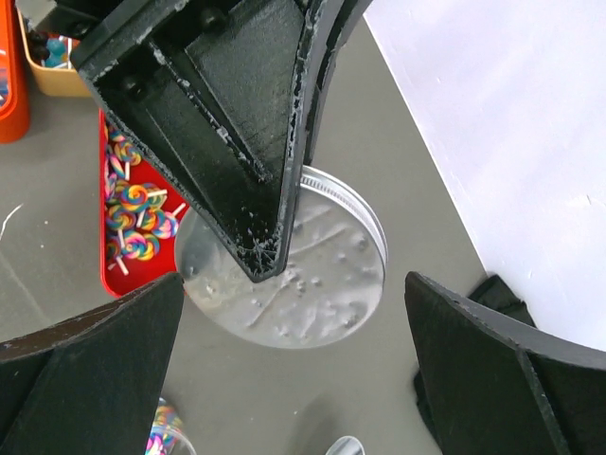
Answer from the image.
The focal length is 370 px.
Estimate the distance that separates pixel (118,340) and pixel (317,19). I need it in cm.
Around 9.7 centimeters, point to point.
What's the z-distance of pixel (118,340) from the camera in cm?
Close to 9.8 centimeters.
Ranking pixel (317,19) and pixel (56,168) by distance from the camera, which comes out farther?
That's pixel (56,168).
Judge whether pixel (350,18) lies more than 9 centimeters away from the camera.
Yes
